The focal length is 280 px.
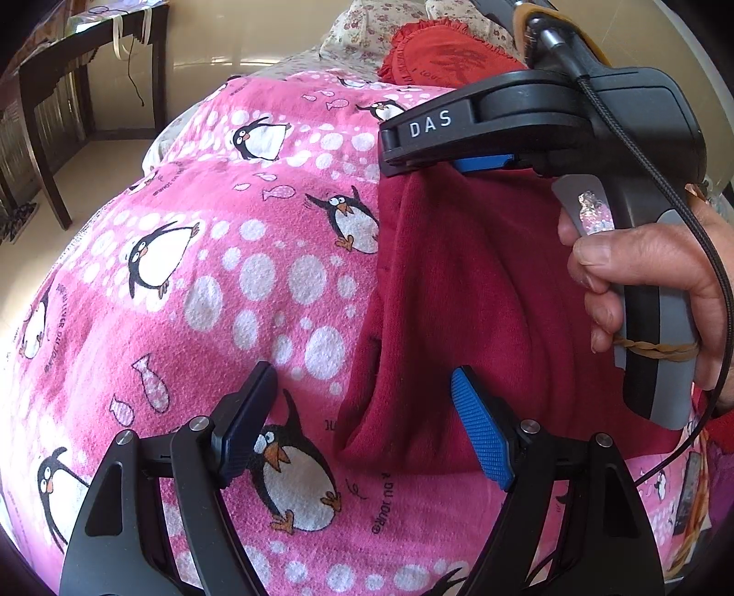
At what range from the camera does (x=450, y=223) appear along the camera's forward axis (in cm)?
13.1

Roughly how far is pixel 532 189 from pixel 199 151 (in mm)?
284

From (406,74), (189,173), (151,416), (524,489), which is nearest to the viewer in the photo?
(524,489)

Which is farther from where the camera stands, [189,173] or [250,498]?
[189,173]

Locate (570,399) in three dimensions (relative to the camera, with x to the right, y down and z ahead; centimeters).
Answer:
(10.7, 5.1, 11.0)

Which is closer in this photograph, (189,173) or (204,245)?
(204,245)

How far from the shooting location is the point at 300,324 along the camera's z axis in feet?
0.406

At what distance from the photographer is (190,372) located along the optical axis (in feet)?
0.316

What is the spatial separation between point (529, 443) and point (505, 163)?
0.541ft

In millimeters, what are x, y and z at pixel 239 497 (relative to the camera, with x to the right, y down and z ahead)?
(-48, 76, 82)

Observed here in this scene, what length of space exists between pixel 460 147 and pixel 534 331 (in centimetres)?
9.4

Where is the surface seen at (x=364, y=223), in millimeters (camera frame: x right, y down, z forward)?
(1, -45, 163)

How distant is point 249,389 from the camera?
9.0 centimetres

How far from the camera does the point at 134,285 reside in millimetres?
109

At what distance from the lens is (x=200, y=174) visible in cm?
17.4

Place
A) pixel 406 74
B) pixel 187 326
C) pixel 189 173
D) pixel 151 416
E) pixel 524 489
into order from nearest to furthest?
pixel 524 489
pixel 151 416
pixel 187 326
pixel 189 173
pixel 406 74

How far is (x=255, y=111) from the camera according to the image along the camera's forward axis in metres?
0.200

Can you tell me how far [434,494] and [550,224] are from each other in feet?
0.590

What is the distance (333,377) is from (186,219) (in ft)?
0.399

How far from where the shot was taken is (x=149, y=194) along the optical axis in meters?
0.155

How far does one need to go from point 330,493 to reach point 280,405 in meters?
0.043

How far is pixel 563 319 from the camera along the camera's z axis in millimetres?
124

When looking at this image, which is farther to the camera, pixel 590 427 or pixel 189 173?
pixel 189 173
